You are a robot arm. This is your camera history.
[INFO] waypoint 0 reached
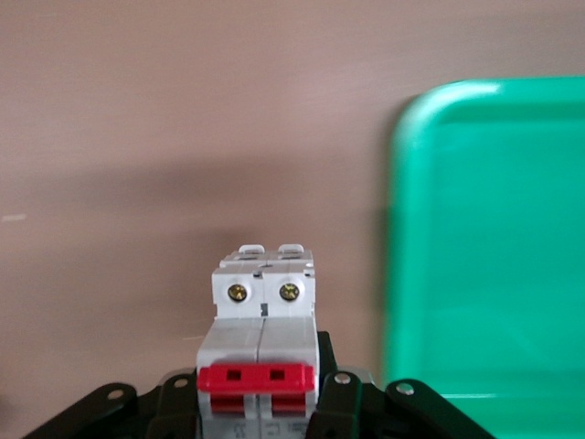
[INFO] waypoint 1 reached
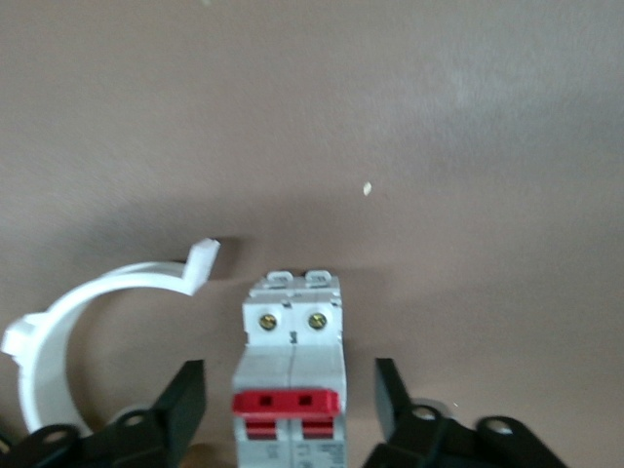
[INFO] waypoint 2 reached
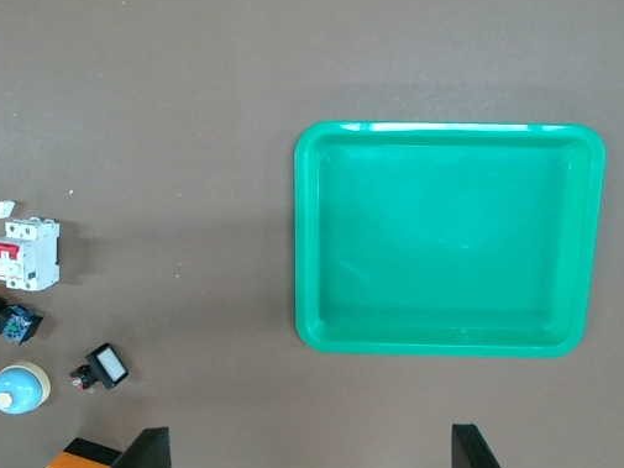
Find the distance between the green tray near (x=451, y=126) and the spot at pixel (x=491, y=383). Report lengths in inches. 12.3 inches.
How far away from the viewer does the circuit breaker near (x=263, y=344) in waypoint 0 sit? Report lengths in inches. 4.3 inches.
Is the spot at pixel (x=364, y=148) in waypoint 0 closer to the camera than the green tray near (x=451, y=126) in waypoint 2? Yep.
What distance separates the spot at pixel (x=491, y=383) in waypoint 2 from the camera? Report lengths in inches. 22.3 inches.
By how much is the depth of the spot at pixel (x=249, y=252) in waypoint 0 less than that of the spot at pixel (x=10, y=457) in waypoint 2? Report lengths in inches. 19.6 inches.
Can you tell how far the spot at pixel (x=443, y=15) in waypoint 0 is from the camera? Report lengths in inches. 8.6 inches.
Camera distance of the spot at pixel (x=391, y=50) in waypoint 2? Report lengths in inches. 20.6 inches.
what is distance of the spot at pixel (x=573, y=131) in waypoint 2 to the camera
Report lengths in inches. 19.3 inches.
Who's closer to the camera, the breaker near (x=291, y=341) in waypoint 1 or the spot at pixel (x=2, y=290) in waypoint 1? The breaker near (x=291, y=341) in waypoint 1.
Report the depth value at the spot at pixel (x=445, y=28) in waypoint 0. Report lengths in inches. 8.7 inches.
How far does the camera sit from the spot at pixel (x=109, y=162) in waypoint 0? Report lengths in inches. 9.6 inches.
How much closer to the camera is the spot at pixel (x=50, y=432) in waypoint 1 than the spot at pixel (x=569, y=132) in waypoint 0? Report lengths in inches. 5.3 inches.
